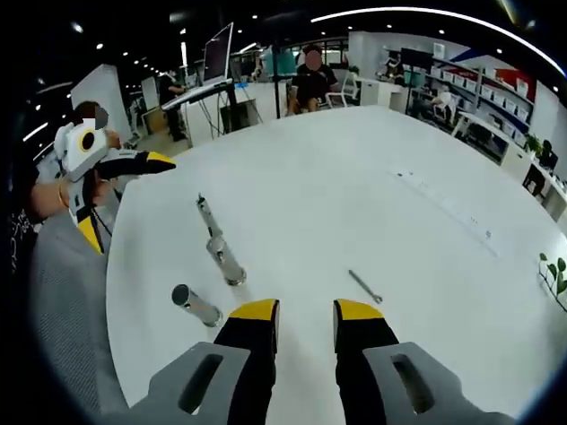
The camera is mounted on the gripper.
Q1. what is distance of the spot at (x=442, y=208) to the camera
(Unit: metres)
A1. 0.249 m

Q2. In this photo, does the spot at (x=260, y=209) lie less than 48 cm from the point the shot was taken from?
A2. yes

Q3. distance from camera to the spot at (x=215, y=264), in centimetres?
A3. 22.2 cm

